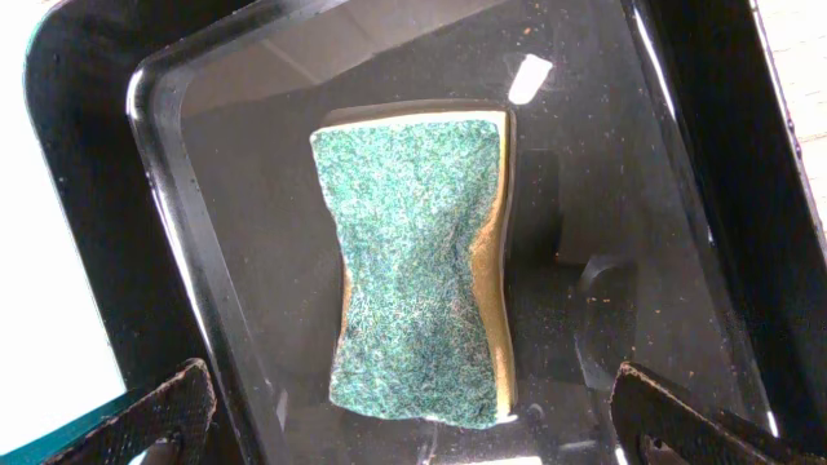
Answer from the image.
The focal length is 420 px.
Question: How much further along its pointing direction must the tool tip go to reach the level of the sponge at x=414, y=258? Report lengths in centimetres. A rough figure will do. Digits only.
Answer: 3

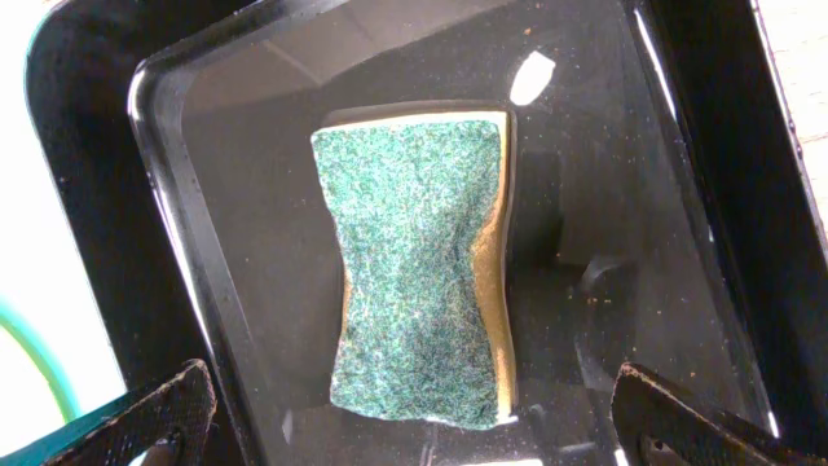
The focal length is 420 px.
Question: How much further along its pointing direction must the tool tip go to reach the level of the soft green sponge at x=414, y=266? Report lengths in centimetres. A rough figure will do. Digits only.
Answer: 3

